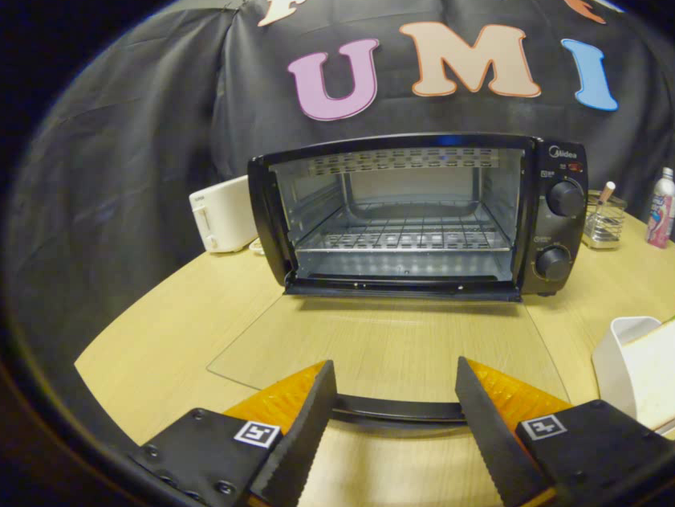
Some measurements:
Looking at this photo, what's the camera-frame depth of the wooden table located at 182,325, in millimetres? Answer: about 343 mm
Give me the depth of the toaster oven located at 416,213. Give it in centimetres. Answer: about 43.0 cm
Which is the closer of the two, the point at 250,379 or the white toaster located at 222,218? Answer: the point at 250,379
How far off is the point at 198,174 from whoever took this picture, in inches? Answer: about 31.9 in
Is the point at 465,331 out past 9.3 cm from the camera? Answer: yes
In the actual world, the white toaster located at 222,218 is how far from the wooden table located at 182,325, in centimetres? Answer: about 27.4 cm
